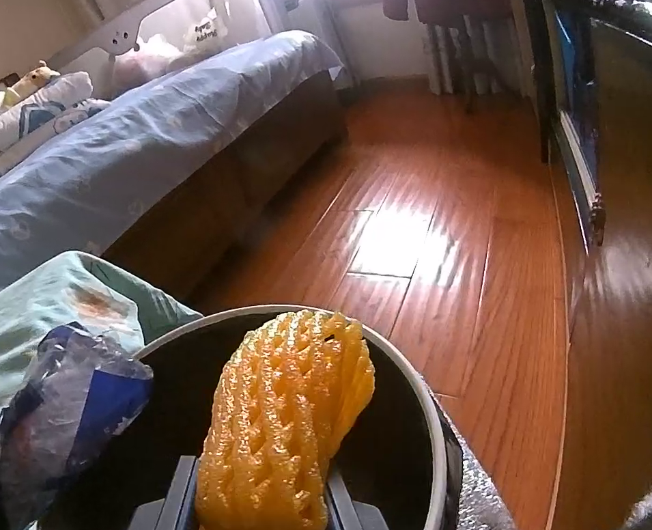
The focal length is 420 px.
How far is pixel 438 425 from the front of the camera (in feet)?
0.475

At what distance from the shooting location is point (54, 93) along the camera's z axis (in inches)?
57.02

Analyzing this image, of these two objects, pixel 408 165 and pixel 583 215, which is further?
pixel 408 165

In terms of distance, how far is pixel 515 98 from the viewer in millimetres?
1856

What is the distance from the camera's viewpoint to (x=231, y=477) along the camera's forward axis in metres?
0.081

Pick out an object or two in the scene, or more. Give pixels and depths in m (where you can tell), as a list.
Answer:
- wrapper [68,431]: 0.124 m
- blue bed [119,165]: 0.758 m
- yellow foam fruit net [287,438]

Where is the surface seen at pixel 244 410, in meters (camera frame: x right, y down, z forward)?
(-0.020, 0.035, 0.097)

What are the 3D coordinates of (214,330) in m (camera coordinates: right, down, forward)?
(-0.062, 0.036, 0.229)

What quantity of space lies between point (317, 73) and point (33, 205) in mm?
1205

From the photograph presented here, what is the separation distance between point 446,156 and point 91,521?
1479 millimetres

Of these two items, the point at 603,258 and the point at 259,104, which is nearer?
the point at 603,258

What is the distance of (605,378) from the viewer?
30.3 cm

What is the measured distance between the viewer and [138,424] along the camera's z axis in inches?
8.52

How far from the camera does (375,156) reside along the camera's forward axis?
1.553 m

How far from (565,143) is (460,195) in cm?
49.3

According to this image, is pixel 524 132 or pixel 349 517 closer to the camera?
pixel 349 517

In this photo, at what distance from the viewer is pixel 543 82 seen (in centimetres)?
85.1

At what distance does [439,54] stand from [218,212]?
5.167ft
